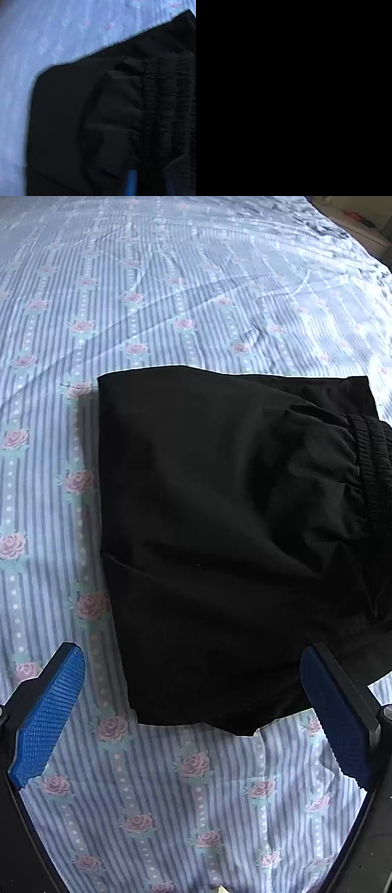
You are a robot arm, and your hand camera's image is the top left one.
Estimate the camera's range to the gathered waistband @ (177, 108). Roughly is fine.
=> 136mm or so.
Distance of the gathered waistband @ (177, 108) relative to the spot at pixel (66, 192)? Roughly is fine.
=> My estimate is 155mm.
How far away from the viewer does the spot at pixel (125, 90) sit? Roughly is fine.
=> About 171mm from the camera.
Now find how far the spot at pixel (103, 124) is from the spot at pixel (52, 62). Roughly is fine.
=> ~189mm
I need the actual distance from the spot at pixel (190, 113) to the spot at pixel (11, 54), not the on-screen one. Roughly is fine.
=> They're about 473mm apart.
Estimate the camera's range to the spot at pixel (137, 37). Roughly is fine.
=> About 206mm.
